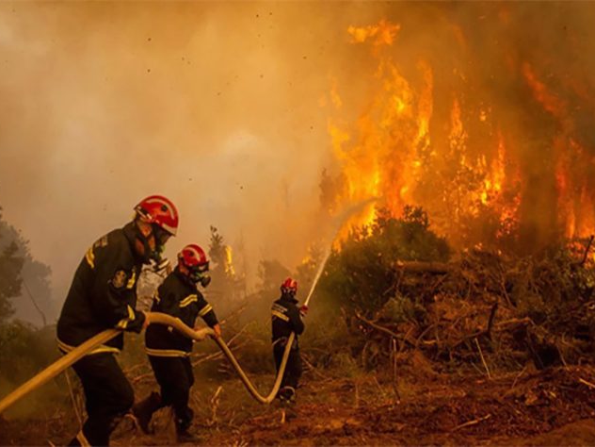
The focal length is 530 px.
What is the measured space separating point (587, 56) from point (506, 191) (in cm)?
720

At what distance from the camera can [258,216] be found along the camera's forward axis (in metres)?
32.9

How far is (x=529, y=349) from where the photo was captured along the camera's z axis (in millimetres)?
9925

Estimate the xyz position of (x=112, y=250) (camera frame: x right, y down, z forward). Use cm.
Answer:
(-163, 24, 472)

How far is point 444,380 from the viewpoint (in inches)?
366

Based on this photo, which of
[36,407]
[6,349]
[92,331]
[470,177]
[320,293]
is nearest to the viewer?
[92,331]

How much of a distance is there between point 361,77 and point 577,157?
10318 millimetres

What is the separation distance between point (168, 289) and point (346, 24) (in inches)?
882

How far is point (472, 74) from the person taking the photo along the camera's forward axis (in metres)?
23.9

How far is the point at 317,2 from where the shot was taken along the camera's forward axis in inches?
1098

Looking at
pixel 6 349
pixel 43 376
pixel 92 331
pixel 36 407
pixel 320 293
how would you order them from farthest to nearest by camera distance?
pixel 320 293
pixel 6 349
pixel 36 407
pixel 92 331
pixel 43 376

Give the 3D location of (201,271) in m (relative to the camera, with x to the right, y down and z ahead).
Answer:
(-1.26, 0.62, 6.97)

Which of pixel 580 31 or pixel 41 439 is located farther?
pixel 580 31

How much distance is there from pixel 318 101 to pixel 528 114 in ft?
33.5

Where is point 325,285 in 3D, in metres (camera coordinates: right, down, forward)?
(0.81, 1.78, 15.21)

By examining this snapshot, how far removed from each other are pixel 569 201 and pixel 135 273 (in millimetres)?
20062

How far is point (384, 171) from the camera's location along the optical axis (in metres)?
22.4

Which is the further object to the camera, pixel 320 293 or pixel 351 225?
pixel 351 225

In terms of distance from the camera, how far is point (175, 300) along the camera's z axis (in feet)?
21.9

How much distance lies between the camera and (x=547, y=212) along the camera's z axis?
2082cm

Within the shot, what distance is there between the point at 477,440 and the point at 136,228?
14.0 feet

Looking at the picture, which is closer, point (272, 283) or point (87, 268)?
point (87, 268)

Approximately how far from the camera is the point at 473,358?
1029cm
